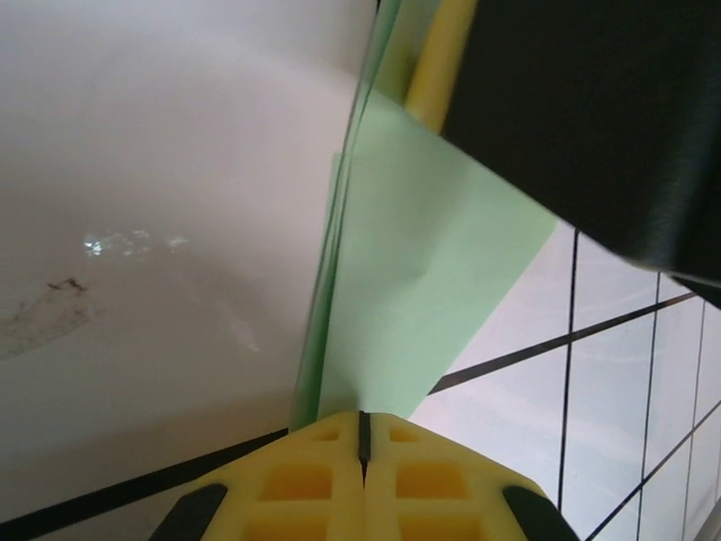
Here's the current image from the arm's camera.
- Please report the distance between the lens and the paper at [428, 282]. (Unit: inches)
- 4.5 inches
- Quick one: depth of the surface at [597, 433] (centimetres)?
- 19.8 centimetres
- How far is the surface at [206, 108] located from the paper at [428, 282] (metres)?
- 0.067 metres
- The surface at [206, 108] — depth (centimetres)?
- 7.5 centimetres
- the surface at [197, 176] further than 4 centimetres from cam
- yes
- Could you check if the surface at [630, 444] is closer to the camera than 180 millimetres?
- no
